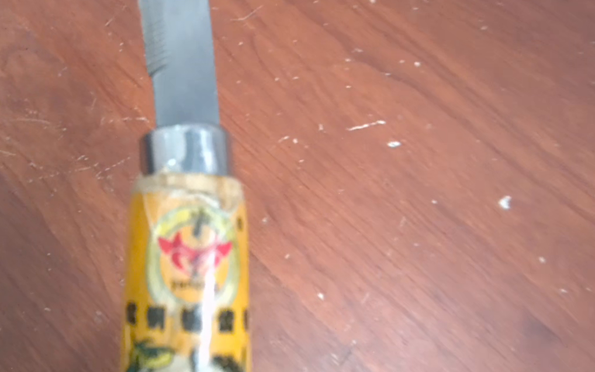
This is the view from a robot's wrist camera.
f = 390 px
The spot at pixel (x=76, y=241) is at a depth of 15.7 cm.
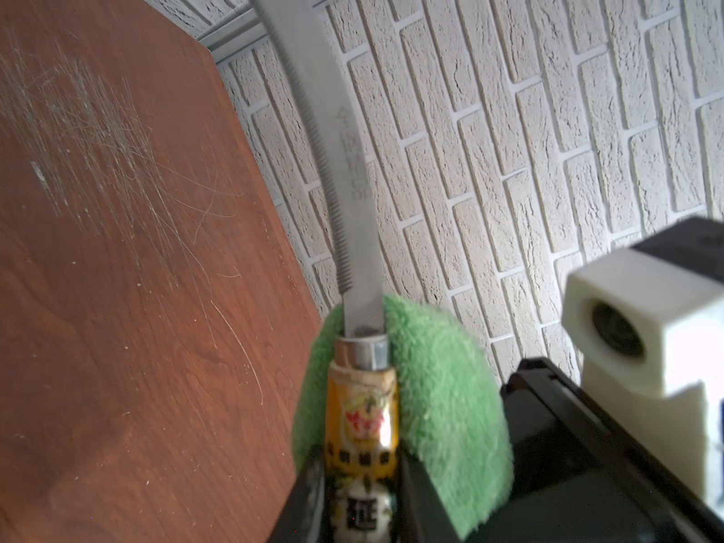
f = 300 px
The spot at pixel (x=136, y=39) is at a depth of 32.3 cm.
